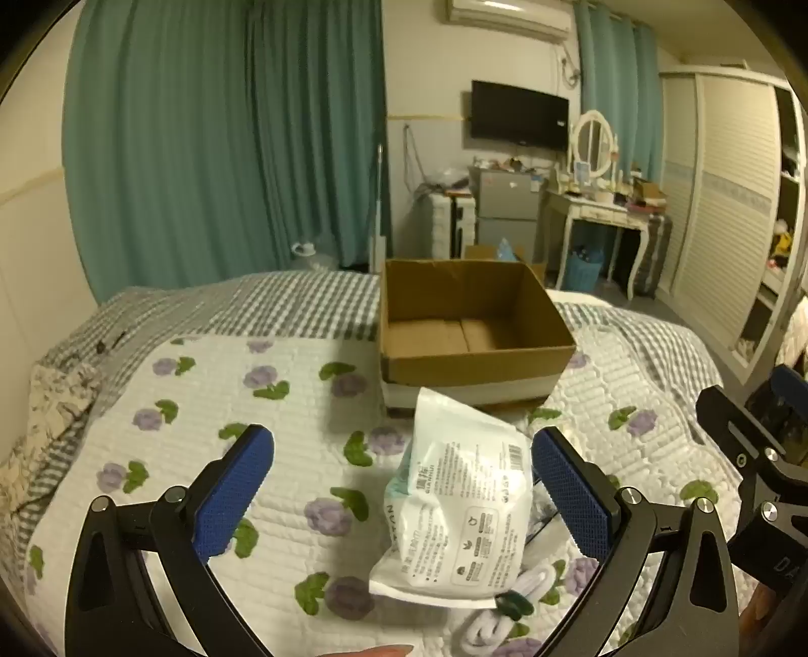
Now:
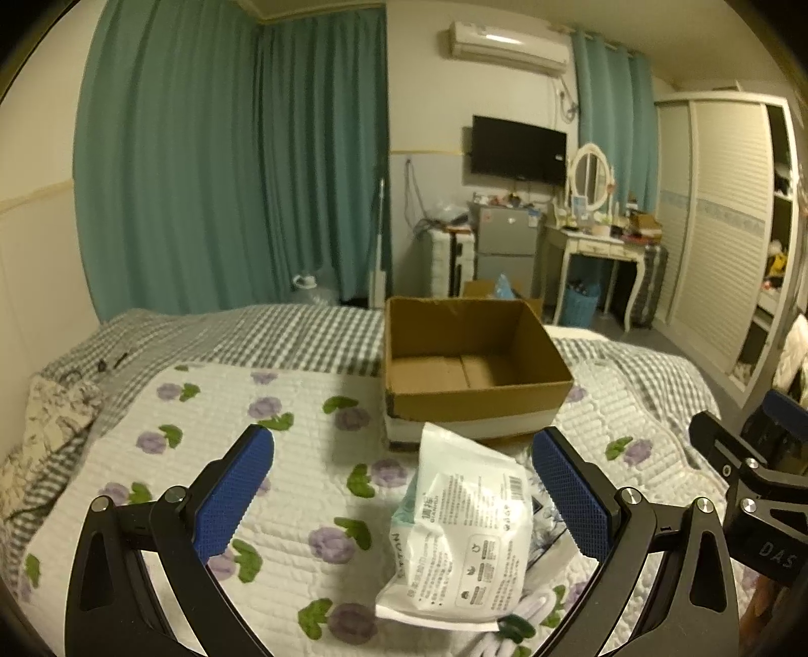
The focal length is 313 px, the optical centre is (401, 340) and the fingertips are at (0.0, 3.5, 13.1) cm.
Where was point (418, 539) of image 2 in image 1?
[413, 511]
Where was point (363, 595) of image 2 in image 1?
[360, 569]
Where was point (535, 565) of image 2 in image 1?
[534, 539]
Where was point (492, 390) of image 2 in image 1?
[491, 353]
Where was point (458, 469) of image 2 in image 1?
[455, 437]
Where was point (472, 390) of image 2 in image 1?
[471, 354]
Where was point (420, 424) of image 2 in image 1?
[416, 390]
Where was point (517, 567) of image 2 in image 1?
[516, 542]
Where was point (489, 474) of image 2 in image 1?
[487, 443]
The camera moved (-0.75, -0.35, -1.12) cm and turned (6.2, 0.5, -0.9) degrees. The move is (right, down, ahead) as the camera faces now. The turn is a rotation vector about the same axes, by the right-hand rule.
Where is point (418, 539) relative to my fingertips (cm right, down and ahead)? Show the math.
In image 1: (413, 511)
Lens distortion: too large to triangulate
Estimated depth ≈ 17.9 cm
Right of the camera ≈ 1.2 cm
Down from the camera ≈ 13.4 cm
From the fingertips = (right, down, depth) - fingertips = (1.2, 13.4, 17.9) - (0.0, 3.5, 13.1) = (1.2, 9.9, 4.8) cm
Would the fingertips close on that exact spot? no
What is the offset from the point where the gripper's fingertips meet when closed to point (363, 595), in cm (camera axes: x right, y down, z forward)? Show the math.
In image 1: (360, 569)
Lens distortion: too large to triangulate
Estimated depth ≈ 20.8 cm
Right of the camera ≈ -3.4 cm
Down from the camera ≈ 22.8 cm
From the fingertips = (right, down, depth) - fingertips = (-3.4, 22.8, 20.8) - (0.0, 3.5, 13.1) = (-3.4, 19.3, 7.7) cm
Would the fingertips close on that exact spot? no
